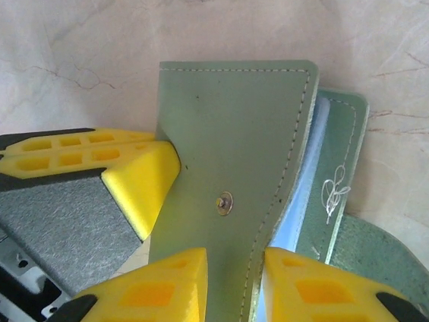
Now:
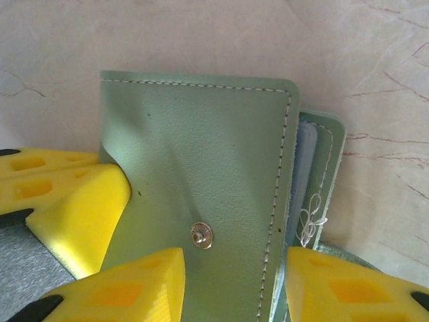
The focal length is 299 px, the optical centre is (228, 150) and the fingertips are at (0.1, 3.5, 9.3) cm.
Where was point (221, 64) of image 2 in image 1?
[259, 53]
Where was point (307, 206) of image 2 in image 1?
[332, 176]
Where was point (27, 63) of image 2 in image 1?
[103, 61]
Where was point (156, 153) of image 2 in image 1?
[200, 131]
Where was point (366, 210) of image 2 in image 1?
[391, 183]
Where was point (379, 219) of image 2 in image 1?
[403, 192]
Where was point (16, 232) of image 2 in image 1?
[94, 183]
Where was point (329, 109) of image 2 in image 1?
[354, 89]
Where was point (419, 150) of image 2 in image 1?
out of view
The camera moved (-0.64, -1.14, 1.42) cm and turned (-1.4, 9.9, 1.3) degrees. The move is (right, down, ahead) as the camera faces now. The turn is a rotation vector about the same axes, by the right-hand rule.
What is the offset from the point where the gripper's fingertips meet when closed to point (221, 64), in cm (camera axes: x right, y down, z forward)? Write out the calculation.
In image 1: (259, 53)
Lens distortion: small
With the camera's turn undone = (259, 53) rotated by (1.4, -9.9, -1.3) degrees = (205, 45)
Shift in y = 45 - 64 = -19 px
Pixels from centre = 45 - 150 = -105 px
Depth = (focal length * move down - pixels from centre * move ahead) / shift = (299 * (-1.14) - (-105) * 1.42) / (-19) = (-340.86 - (-149.1)) / (-19) = -191.76 / (-19) = 10.1 cm
Right of the camera = (x - centre x) * depth / focal length = (221 - 228) * 10.1 / 299 = -0.2 cm
Down from the camera = (y - centre y) * depth / focal length = (64 - 150) * 10.1 / 299 = -2.9 cm
From the fingertips = (right, down, depth) - fingertips = (-0.2, -2.9, 10.1) - (0.1, 3.5, 9.3) = (-0.3, -6.4, 0.8) cm
Would closing now pinch that exact spot? no
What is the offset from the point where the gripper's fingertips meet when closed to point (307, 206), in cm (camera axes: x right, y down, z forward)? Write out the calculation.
In image 1: (332, 176)
Lens distortion: small
With the camera's turn undone = (332, 176) rotated by (1.4, -9.9, -1.3) degrees = (277, 166)
Shift in y = 166 - 206 = -40 px
Pixels from centre = 166 - 150 = 16 px
Depth = (focal length * move down - pixels from centre * move ahead) / shift = (299 * (-1.14) - 16 * 1.42) / (-40) = (-340.86 - 22.72) / (-40) = -363.58 / (-40) = 9.1 cm
Right of the camera = (x - centre x) * depth / focal length = (307 - 228) * 9.1 / 299 = 2.4 cm
Down from the camera = (y - centre y) * depth / focal length = (206 - 150) * 9.1 / 299 = 1.7 cm
From the fingertips = (right, down, depth) - fingertips = (2.4, 1.7, 9.1) - (0.1, 3.5, 9.3) = (2.3, -1.8, -0.2) cm
Would closing now pinch that exact spot? maybe
